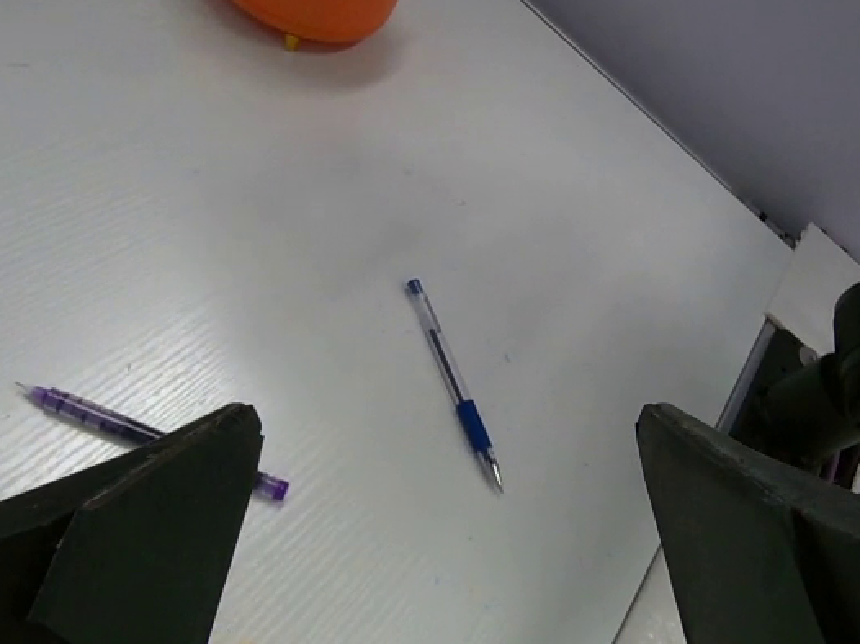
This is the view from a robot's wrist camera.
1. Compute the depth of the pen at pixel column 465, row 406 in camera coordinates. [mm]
358mm
